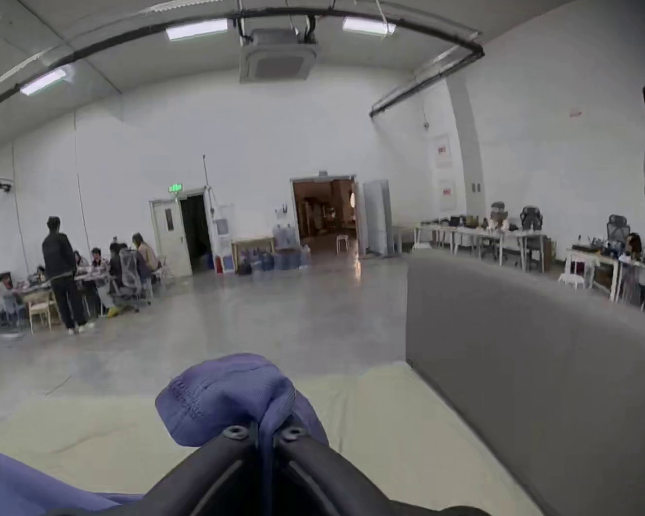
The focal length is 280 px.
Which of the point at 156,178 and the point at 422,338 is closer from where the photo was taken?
the point at 422,338

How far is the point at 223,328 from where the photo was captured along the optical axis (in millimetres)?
3045

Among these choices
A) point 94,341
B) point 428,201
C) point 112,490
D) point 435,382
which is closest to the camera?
point 112,490

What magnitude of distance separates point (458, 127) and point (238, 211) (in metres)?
5.791

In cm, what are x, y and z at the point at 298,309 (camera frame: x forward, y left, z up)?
(356.0, 31.1, -66.8)

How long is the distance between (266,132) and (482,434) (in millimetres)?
6785

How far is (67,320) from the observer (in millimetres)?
2828

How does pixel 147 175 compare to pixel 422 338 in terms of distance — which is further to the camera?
pixel 147 175

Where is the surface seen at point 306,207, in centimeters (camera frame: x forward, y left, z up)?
(735.5, 38.8, 134.7)

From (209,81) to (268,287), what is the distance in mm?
5254

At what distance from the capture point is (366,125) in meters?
6.811

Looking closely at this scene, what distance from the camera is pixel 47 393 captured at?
1449mm

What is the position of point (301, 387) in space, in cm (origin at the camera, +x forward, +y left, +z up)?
(101.8, 6.8, -51.1)

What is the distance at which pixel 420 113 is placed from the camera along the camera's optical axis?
7150 mm

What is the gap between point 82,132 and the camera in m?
4.804

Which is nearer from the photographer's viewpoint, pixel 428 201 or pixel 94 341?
pixel 94 341

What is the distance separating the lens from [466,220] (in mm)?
4791

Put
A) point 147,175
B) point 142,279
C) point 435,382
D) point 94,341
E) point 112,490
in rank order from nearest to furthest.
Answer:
point 112,490 → point 435,382 → point 94,341 → point 142,279 → point 147,175

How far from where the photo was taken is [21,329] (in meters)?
3.049

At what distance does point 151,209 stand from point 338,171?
4.625 m

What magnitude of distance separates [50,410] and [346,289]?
12.981ft

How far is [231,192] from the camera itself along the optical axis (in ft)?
20.281

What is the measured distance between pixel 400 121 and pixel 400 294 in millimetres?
5432
